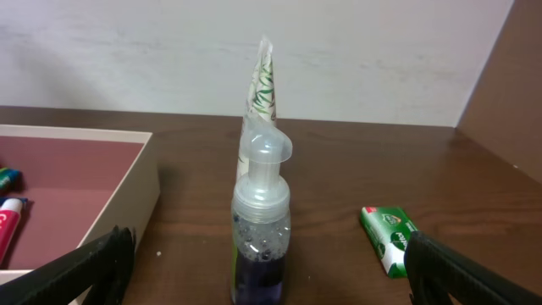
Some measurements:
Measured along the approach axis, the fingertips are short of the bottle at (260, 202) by 8 centimetres.
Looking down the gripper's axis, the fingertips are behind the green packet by 18 centimetres.
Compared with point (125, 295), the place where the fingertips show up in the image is higher.
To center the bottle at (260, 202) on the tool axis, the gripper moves 1 centimetre left and 4 centimetres down.
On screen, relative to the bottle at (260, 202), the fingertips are lower.
